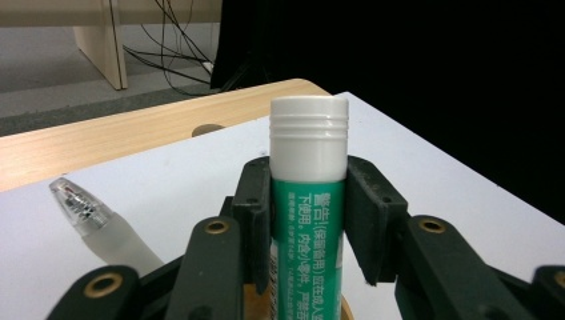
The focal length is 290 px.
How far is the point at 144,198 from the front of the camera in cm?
23.6

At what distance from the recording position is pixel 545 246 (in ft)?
0.98

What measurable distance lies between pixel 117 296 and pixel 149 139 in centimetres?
29.7

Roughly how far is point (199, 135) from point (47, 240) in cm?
18.4

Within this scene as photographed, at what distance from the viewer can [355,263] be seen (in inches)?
9.19

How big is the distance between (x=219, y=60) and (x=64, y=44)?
3.897 ft

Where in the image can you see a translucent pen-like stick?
(85,214)

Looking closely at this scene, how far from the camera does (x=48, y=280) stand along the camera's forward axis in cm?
17.4

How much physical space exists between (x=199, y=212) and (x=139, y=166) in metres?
0.08

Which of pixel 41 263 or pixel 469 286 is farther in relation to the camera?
pixel 41 263

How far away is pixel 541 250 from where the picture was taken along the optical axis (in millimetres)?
294

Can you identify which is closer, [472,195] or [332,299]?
[332,299]

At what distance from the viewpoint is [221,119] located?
1.255 ft

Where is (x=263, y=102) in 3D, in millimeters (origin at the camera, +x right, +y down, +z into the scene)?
(-29, -89, 440)

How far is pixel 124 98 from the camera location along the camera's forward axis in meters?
1.53

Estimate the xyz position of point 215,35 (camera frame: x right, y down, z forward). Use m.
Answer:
(-0.478, -0.887, 2.047)

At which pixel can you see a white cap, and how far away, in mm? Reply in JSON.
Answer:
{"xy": [308, 136], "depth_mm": 81}

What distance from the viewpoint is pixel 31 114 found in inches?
50.36
